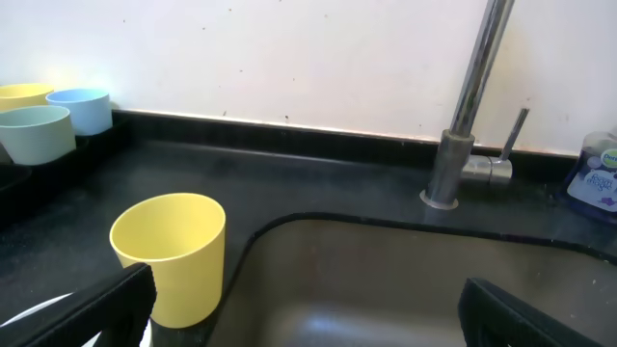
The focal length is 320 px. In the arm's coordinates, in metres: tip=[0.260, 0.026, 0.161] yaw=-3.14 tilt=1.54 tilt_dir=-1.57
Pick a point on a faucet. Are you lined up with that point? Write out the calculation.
Faucet: at (473, 106)
Where the gripper would land if lowered straight down: below the image
Error right in the image ≈ 0.185 m
Error up in the image ≈ 0.288 m
Image right, in the arm's axes = (cos(yaw), sin(yaw)) = (cos(-3.14), sin(-3.14)) = (-1.000, -0.002)
Image up, in the arm's axes = (-sin(yaw), cos(yaw)) = (0.002, -1.000)
Move = error right × image right + error up × image up = 0.185 × (-1.000, -0.002) + 0.288 × (0.002, -1.000) = (-0.184, -0.288) m
New position = tip + move = (0.260, 0.026) + (-0.184, -0.288) = (0.076, -0.262) m
Distance to move = √((-0.184)² + (-0.288)²) = 0.342 m
Lined up (within 0.02 m)? 0.342 ≥ 0.02, so no
